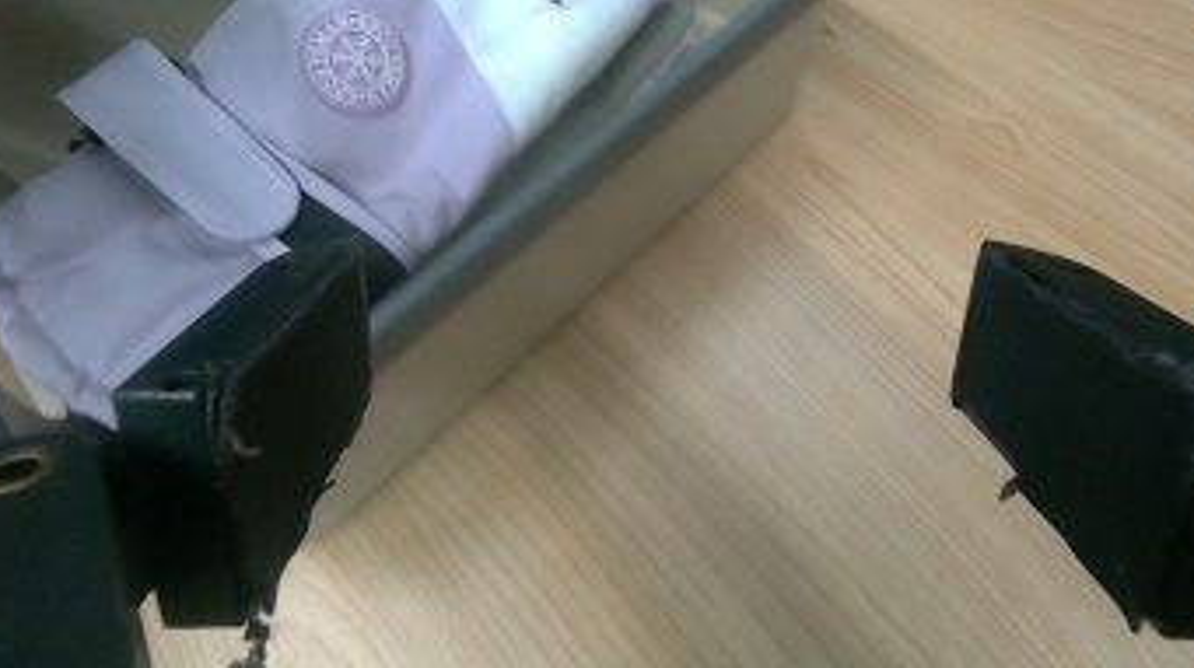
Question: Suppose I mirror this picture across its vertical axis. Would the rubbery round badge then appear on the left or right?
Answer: right

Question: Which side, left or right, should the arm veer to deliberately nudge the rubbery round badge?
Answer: left

